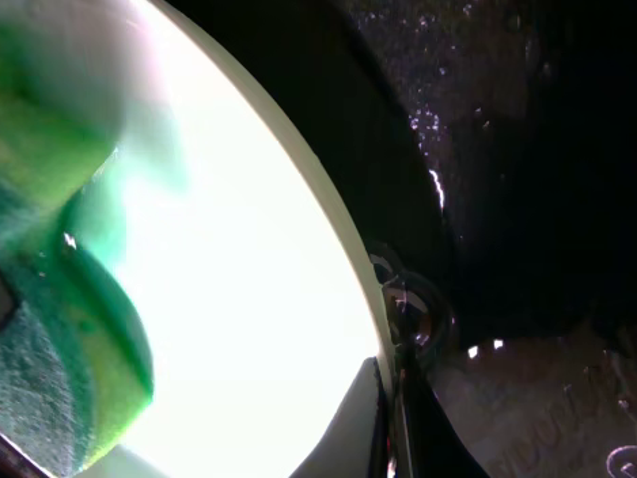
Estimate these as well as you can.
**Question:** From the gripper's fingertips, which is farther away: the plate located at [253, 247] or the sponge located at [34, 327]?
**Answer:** The sponge.

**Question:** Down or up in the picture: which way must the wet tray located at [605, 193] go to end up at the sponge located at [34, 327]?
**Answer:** Down.

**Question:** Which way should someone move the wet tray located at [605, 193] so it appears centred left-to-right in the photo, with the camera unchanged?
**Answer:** Left.

